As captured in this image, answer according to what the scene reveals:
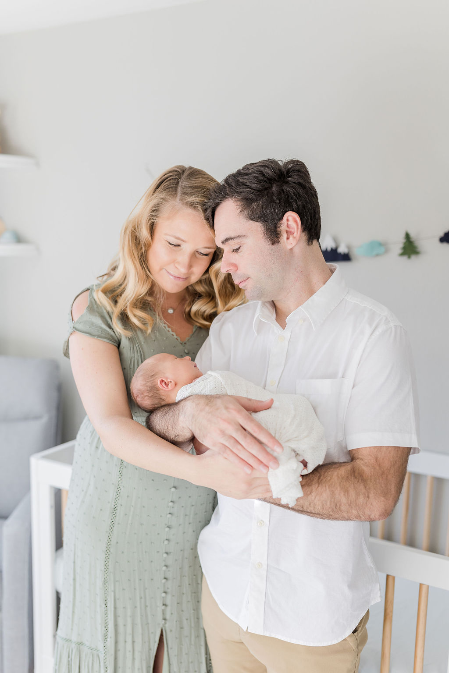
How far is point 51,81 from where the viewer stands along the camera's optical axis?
2613mm

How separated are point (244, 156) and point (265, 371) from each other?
1.26 m

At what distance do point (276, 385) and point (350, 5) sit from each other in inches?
59.9

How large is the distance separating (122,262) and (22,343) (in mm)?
1662

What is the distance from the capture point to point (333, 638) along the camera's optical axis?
3.76 feet

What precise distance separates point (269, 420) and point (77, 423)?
1.93 metres

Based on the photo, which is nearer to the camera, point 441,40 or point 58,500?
point 441,40

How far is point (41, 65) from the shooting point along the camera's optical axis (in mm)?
2625

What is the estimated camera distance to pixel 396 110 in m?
1.93

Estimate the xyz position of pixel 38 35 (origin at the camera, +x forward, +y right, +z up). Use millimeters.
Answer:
(2609, -909, 1471)

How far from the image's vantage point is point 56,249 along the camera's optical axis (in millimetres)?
2719

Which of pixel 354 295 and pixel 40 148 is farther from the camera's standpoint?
pixel 40 148

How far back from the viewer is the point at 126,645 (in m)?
1.43

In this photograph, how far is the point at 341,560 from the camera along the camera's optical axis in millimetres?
1171

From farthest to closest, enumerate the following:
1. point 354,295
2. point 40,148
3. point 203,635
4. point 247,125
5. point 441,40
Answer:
point 40,148 → point 247,125 → point 441,40 → point 203,635 → point 354,295

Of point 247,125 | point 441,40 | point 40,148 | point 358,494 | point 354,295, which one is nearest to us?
point 358,494

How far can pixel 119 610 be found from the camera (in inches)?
55.7

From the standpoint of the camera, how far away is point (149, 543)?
1423mm

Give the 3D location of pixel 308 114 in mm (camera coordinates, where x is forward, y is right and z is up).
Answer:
(2084, 327, 866)

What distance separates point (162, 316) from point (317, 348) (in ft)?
1.66

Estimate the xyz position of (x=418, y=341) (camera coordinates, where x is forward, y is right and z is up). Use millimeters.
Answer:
(2021, 732, -17)

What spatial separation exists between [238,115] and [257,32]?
316mm

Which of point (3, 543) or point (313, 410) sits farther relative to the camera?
point (3, 543)
